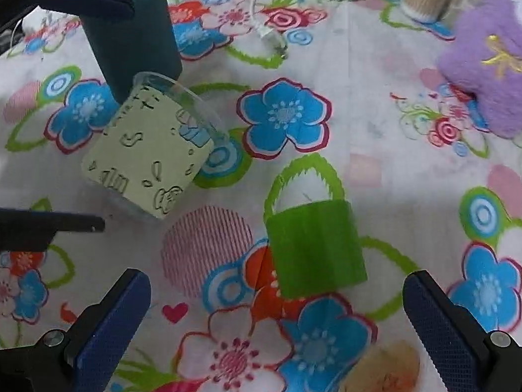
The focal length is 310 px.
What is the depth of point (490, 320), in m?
0.18
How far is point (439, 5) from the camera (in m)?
0.30
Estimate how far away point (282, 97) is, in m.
0.25
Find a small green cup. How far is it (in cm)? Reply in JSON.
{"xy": [315, 246], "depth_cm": 14.9}
